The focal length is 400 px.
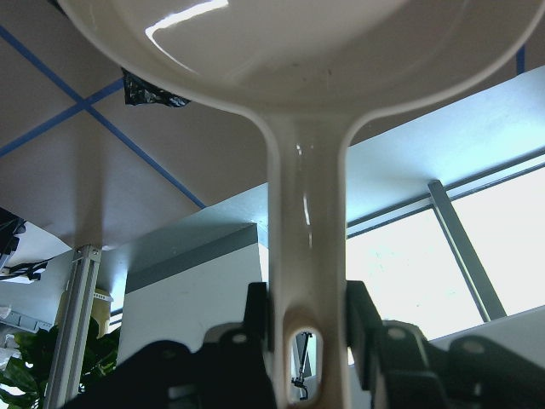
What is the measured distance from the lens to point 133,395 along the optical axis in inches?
3.49

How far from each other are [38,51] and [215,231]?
161.0 cm

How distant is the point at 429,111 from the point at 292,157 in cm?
44.6

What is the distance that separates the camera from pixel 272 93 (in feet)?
0.585

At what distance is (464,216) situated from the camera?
1.970 meters

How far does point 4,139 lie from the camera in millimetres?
480

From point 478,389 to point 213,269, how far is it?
1.897m

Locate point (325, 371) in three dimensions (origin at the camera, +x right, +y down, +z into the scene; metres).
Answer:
(0.016, 0.057, 0.136)

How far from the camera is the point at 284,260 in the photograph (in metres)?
0.142

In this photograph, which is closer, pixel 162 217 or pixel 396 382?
pixel 396 382

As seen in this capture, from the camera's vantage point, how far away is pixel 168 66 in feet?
0.560

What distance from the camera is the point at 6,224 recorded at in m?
0.669

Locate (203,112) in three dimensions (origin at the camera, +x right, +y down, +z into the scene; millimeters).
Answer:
(-92, -112, 488)

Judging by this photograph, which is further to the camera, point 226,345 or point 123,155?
point 123,155

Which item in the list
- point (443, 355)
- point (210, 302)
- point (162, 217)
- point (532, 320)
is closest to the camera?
point (443, 355)

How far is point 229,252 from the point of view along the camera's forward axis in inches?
76.85

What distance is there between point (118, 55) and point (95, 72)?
32.3 centimetres

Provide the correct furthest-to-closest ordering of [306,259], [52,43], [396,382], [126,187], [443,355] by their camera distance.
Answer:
[126,187]
[52,43]
[306,259]
[443,355]
[396,382]

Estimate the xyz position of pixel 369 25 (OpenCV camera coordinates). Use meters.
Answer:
(0.041, -0.081, 0.181)

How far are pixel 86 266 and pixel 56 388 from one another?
0.184 m

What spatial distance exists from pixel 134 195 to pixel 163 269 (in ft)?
5.280

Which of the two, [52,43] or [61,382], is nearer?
[52,43]

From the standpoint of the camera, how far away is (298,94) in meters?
0.180
